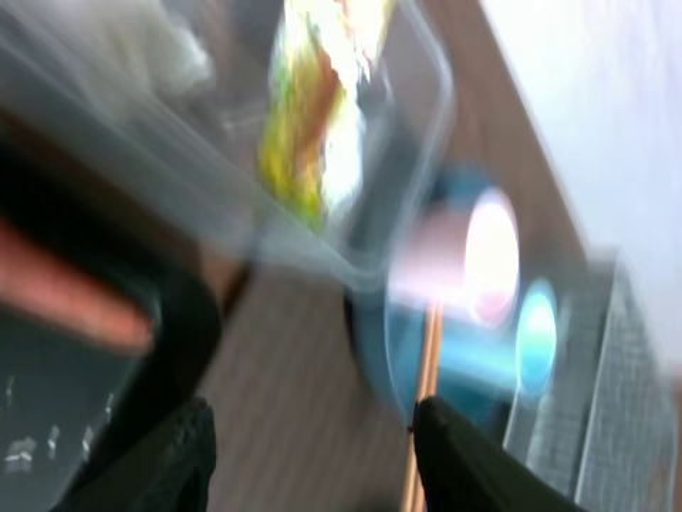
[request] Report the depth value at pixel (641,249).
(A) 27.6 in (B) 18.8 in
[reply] A
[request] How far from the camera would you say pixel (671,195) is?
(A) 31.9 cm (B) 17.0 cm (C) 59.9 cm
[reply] C
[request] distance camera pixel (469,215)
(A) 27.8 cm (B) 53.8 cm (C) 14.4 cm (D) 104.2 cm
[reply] A
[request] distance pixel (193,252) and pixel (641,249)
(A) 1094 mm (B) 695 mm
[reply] B
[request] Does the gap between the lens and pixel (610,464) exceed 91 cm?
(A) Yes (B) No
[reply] B
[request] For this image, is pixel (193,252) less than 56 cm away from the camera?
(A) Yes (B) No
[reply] A
